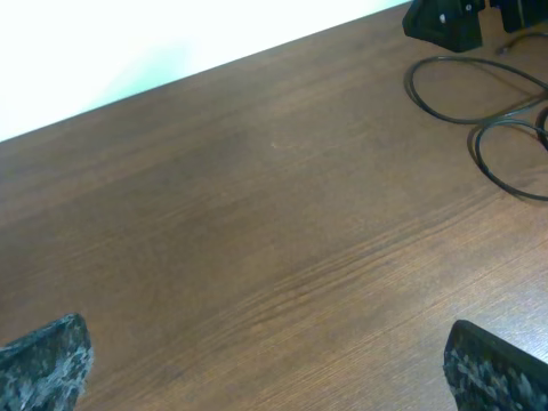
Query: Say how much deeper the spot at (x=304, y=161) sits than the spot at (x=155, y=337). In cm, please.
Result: Roughly 12.1 centimeters.
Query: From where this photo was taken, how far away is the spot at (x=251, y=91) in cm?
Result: Roughly 60.3 centimeters.
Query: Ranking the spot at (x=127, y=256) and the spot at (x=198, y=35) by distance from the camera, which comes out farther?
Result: The spot at (x=198, y=35).
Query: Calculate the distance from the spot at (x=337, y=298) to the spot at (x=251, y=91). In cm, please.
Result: Roughly 35.6 centimeters.
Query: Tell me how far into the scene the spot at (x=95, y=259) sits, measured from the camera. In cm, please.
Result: Roughly 45.9 centimeters.
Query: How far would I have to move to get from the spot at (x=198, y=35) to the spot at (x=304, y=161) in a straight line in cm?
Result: Roughly 25.9 centimeters.
